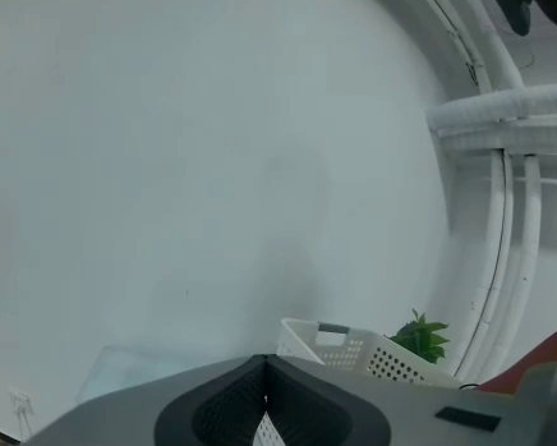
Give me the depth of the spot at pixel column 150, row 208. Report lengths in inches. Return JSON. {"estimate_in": 14.8}
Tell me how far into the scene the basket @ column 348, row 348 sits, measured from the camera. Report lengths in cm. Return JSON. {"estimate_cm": 34.7}
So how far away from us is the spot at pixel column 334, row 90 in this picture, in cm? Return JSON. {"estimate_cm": 60.2}
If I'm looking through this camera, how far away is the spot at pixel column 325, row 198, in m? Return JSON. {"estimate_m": 0.579}
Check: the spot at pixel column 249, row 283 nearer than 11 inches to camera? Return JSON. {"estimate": false}
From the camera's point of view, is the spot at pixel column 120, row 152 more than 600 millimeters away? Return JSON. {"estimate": false}
